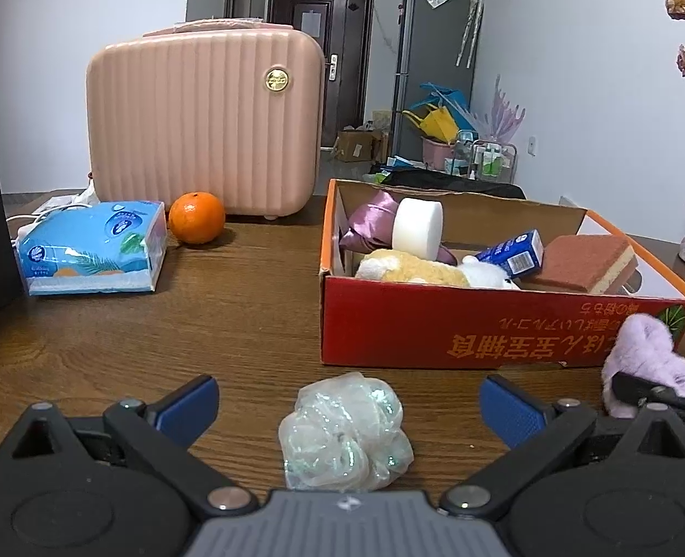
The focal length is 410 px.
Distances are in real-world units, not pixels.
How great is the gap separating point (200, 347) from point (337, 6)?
466.7cm

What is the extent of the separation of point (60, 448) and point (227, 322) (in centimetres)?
24.7

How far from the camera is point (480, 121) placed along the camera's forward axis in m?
2.45

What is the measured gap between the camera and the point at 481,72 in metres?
2.44

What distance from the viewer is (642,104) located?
0.90 meters

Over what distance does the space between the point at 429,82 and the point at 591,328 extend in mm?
2826

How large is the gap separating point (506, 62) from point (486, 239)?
2.08 meters

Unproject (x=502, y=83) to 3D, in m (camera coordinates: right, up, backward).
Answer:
(0.934, 1.144, -2.079)

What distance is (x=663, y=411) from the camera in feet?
0.25

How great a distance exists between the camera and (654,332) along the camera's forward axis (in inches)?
8.64

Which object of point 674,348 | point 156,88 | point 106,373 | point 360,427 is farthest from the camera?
point 156,88

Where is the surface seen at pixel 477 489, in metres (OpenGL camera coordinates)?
(0.023, -0.036, -0.061)

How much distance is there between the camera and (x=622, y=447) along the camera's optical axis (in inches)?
2.65

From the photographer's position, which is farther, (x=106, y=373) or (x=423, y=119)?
(x=423, y=119)

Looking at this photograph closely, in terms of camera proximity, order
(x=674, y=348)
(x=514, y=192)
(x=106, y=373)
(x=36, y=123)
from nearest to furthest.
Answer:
(x=106, y=373) → (x=674, y=348) → (x=514, y=192) → (x=36, y=123)

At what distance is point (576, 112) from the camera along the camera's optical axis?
1.30 m

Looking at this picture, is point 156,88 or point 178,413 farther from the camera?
point 156,88

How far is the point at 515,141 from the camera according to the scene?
190.3 cm

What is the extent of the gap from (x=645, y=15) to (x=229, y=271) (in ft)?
4.45

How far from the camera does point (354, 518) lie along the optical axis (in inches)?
2.15

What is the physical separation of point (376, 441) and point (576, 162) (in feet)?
5.03

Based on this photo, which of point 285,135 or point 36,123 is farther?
point 36,123

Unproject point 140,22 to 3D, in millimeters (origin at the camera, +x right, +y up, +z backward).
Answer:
(-1331, 1667, -2050)
